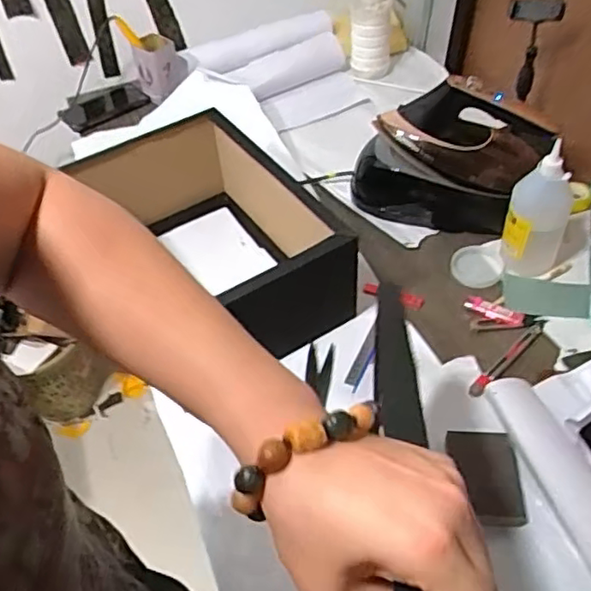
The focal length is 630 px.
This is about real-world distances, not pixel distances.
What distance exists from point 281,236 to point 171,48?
48.3cm

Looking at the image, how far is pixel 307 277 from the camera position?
30.04 inches

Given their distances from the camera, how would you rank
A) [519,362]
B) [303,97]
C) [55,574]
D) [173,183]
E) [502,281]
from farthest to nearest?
[303,97]
[173,183]
[502,281]
[519,362]
[55,574]

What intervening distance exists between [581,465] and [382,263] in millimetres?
388

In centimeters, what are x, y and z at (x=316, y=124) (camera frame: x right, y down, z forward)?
(4.0, -32.2, 119.6)

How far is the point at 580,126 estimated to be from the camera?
0.999 meters

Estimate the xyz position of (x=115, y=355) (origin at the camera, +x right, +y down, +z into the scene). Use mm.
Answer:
(-96, 32, 338)

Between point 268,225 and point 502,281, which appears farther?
point 268,225

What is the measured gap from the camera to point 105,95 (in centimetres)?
132.1

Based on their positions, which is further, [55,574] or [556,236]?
[556,236]

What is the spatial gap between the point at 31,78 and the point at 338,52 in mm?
626

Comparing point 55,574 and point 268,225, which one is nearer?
point 55,574

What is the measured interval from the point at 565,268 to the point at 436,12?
0.613 m

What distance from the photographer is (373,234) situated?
97.4 cm

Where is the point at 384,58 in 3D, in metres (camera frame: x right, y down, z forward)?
(0.178, -0.477, 1.277)

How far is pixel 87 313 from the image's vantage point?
1.106ft

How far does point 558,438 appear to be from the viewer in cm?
67.5

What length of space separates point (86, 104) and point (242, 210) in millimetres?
523

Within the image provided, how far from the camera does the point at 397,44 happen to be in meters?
1.338

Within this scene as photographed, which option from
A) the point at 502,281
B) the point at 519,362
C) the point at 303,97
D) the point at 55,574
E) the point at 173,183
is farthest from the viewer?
the point at 303,97

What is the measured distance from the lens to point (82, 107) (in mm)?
1328

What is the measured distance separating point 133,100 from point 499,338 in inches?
34.93

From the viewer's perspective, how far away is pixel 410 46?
1310 millimetres
